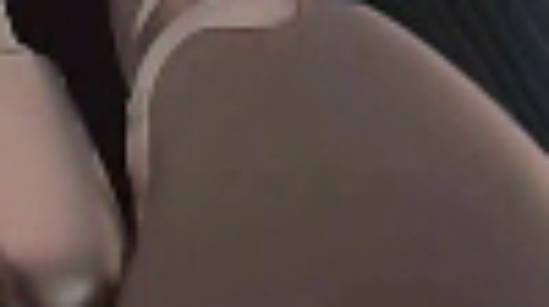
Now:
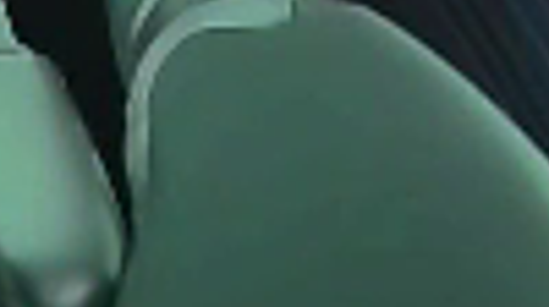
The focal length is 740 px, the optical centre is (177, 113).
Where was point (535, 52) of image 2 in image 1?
[537, 50]
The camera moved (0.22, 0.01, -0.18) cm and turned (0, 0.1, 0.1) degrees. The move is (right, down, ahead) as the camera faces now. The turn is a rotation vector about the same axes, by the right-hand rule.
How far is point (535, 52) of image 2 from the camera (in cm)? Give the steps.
In image 1: (537, 50)
Lens distortion: too large to triangulate
Depth by eye ≈ 210.1 cm
